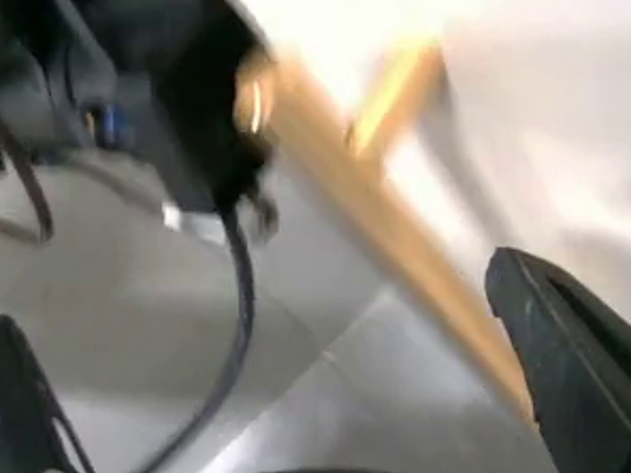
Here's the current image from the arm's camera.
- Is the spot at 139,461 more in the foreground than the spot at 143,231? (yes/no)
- no
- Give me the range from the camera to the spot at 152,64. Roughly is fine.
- I'd estimate 0.22m.
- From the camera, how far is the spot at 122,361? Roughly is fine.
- 0.78m from the camera.
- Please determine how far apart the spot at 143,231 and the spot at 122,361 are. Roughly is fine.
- approx 0.17m
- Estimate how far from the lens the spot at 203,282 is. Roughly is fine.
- Estimated at 0.78m.
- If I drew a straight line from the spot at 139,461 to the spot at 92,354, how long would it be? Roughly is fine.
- About 0.21m.
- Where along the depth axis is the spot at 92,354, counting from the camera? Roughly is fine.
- Close to 0.75m.
